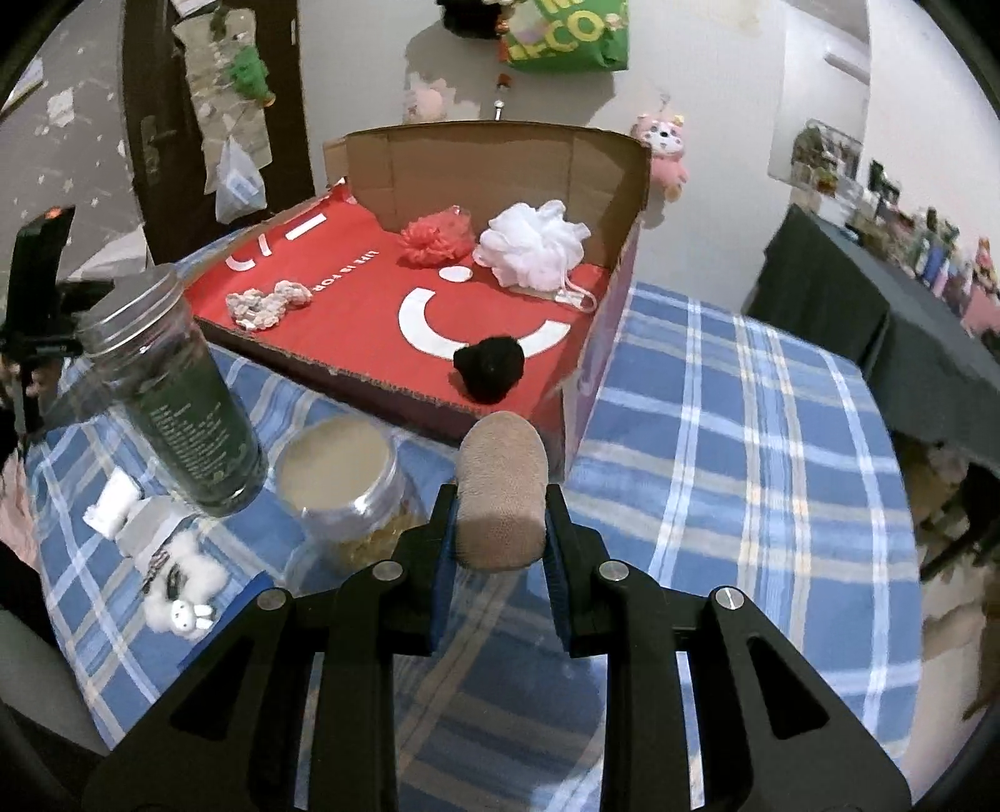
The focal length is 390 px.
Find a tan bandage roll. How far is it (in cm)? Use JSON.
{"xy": [500, 493], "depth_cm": 9.8}
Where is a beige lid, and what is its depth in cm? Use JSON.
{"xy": [340, 480], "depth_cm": 10.2}
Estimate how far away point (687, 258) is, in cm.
106.0
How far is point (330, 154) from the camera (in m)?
0.37
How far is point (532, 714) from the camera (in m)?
0.11
